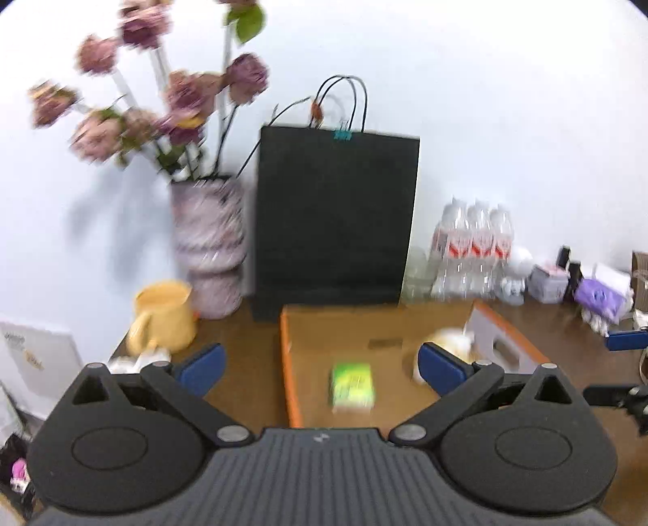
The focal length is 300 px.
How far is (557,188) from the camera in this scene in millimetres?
607

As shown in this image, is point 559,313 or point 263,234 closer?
point 263,234

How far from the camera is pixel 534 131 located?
0.543 m

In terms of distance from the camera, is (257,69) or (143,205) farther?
(143,205)

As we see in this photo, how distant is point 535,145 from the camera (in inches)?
21.94

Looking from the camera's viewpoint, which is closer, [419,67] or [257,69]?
[257,69]

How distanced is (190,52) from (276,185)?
336 millimetres

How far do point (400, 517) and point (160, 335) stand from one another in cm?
44.6

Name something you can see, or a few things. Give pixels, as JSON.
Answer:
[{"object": "box", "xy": [290, 364]}]

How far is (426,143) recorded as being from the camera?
1.784ft

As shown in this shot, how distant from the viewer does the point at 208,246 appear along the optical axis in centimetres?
45.0

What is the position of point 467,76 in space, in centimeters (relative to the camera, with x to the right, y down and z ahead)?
(30.5, -40.9, 48.7)

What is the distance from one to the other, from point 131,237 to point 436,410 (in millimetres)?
660

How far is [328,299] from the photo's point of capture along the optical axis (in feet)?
1.697

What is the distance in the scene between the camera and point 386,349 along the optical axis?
0.463 m

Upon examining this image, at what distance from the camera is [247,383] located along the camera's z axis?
376 mm

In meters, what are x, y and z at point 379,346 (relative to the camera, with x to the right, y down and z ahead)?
(0.091, 0.120, 0.467)

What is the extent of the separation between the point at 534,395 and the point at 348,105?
1.825 ft
